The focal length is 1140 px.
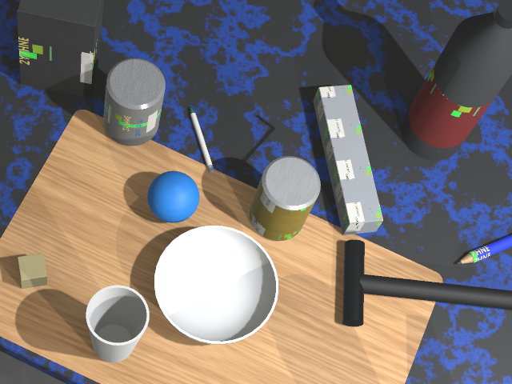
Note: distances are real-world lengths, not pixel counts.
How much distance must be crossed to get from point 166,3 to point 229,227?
0.370m

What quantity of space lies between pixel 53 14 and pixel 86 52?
0.252ft

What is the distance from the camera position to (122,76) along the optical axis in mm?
1439

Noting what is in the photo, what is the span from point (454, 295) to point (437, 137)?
0.213 metres

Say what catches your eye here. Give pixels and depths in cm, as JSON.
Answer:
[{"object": "ball", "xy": [173, 197], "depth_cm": 143.3}, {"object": "can", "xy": [284, 198], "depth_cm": 140.5}]

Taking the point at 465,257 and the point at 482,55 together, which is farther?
the point at 465,257

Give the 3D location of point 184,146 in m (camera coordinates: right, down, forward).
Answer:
(-0.096, -0.062, 1.537)

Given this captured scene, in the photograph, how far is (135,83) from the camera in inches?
56.60

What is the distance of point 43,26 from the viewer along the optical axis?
55.07 inches

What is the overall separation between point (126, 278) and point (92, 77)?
0.269 m

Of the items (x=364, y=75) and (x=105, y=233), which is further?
(x=364, y=75)

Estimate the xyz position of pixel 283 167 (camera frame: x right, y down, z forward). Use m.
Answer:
(0.034, -0.030, 1.422)

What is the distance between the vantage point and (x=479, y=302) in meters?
1.489

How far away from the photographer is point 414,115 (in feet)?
5.062

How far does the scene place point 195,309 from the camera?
1.439 meters

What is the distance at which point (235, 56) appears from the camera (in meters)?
1.608

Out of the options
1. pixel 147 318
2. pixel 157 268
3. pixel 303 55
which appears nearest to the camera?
pixel 147 318

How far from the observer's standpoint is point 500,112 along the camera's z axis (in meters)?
1.639
